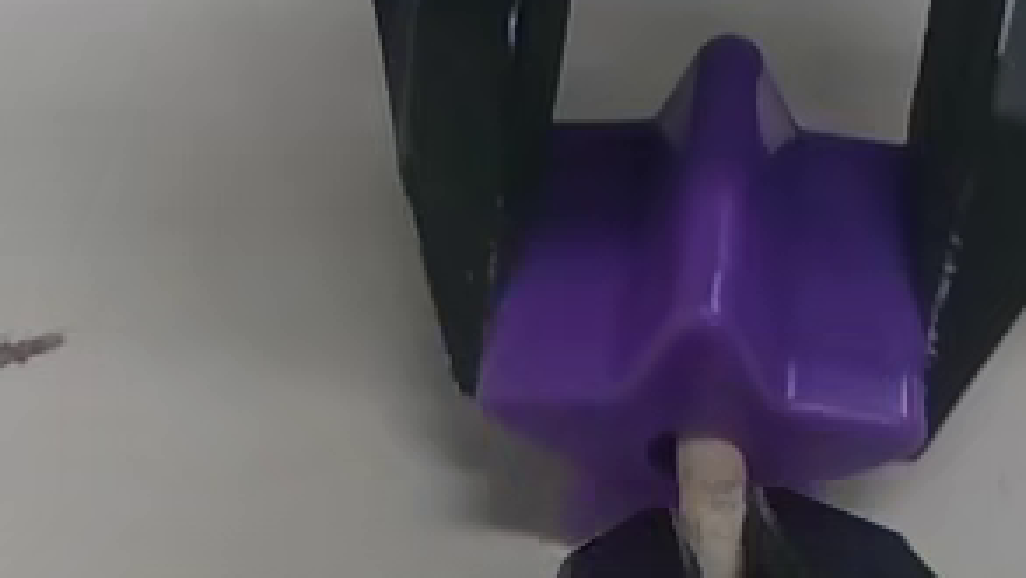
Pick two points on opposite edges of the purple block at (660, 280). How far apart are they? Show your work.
Actual size ≈ 3.0 cm
Endpoints: (501, 299), (904, 251)
Apparent size = √((904 - 501)² + (299 - 251)²) = 406 px
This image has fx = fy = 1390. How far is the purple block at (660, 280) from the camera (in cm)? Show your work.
Depth = focal length × actual size / apparent size = 1390 × 3.0 / 406 = 10.3 cm
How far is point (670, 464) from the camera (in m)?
0.103
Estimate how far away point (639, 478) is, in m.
0.104
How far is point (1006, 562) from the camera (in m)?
0.114
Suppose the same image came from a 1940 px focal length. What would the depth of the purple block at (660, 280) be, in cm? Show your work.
Depth = focal length × actual size / apparent size = 1940 × 3.0 / 406 = 14.3 cm
